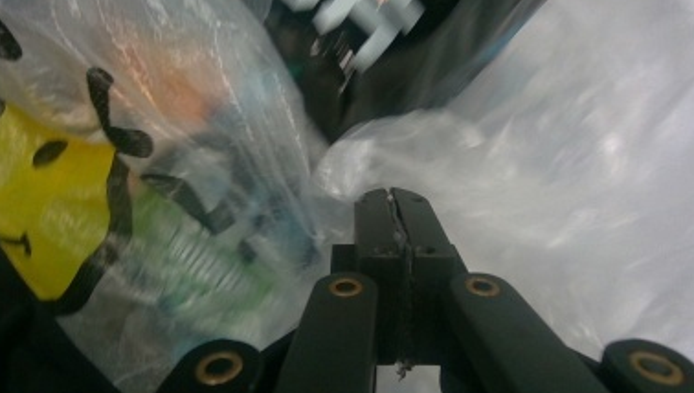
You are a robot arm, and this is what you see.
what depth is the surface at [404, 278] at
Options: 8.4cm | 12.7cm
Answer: 8.4cm
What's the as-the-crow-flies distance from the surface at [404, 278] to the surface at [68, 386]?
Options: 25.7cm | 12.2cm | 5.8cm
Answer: 25.7cm
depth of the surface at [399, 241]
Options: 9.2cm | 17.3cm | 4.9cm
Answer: 9.2cm
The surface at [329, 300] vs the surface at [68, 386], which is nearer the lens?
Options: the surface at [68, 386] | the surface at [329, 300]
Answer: the surface at [329, 300]
